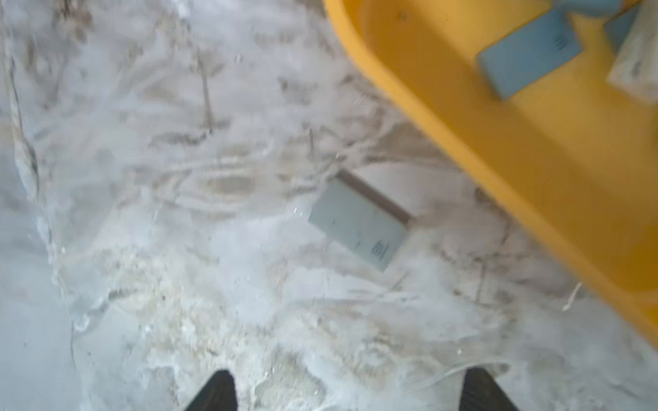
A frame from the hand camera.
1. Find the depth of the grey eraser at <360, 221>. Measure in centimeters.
19.7 centimeters.
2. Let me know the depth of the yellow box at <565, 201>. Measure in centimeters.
19.8 centimeters.
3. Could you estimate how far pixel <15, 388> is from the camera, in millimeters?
223 millimeters.
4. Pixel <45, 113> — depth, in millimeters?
211 millimeters.
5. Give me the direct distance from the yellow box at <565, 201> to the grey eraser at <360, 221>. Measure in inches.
4.1 inches.
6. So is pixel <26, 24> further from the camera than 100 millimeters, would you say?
Yes.
